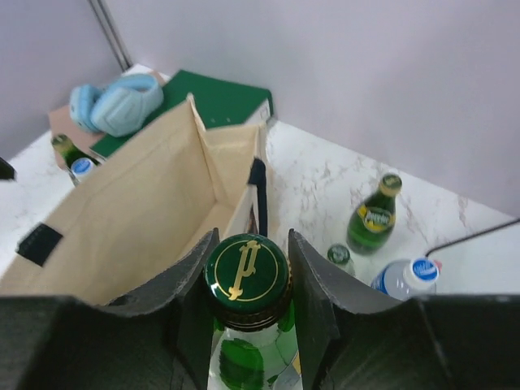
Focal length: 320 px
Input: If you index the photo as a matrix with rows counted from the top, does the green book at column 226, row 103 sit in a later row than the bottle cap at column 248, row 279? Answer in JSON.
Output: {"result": "no"}
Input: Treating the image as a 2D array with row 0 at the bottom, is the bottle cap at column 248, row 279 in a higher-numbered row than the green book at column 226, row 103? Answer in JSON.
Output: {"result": "no"}
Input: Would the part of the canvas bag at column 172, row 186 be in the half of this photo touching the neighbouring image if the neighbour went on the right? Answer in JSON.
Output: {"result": "no"}
